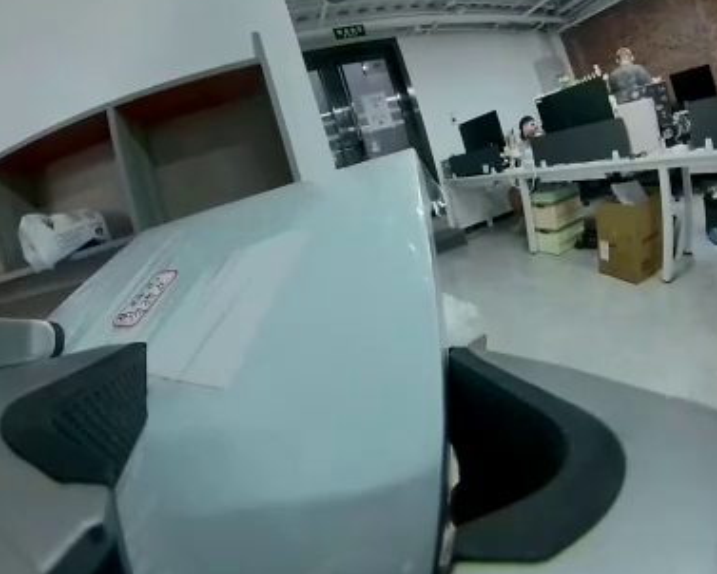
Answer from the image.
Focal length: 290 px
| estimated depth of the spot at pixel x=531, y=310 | 1809 mm |
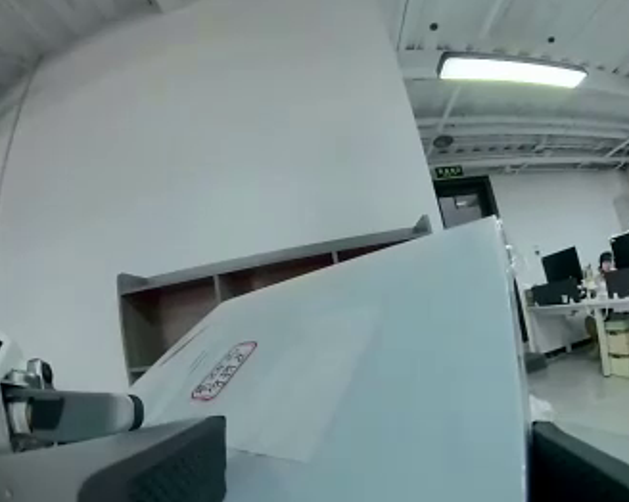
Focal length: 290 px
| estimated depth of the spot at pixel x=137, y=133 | 1046 mm |
